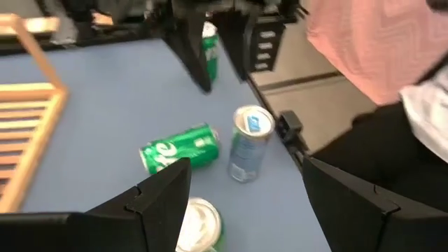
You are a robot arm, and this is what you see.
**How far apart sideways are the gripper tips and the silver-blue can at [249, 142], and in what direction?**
0.021 m to the right.

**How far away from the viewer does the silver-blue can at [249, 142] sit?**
0.306 m.

